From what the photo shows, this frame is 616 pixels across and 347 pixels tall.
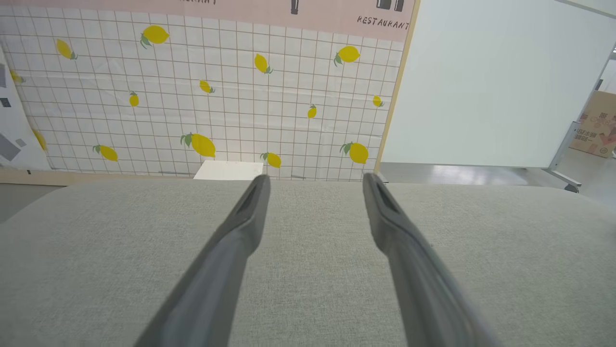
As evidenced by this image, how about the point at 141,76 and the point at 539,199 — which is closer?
the point at 539,199

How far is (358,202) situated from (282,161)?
0.569m

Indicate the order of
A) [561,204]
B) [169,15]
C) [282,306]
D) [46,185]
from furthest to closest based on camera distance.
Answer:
[46,185]
[169,15]
[561,204]
[282,306]

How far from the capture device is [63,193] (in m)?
0.338

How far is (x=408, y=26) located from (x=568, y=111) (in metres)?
1.068

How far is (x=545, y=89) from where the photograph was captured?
41.01 inches

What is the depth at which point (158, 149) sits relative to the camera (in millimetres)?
830

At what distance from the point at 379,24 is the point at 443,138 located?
65.2 cm

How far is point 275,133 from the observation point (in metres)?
0.844

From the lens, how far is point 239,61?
726 mm

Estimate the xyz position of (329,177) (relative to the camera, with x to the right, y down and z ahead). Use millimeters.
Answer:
(93, 50, 949)

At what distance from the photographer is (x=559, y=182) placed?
1.249m

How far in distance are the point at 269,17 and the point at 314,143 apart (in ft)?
1.388

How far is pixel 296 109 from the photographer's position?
812 mm

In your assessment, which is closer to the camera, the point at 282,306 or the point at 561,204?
the point at 282,306

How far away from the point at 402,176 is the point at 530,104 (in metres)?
0.672

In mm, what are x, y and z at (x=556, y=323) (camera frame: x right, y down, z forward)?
(235, 149, 204)

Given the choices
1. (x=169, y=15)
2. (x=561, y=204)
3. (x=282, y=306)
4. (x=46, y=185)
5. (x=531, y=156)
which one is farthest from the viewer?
(x=531, y=156)

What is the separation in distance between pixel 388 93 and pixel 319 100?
23.7 cm

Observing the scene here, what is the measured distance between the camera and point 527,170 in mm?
1375

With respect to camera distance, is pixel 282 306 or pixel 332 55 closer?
pixel 282 306

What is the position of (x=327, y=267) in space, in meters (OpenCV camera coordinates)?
(0.022, 0.107, 0.247)

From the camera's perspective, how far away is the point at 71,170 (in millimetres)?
832
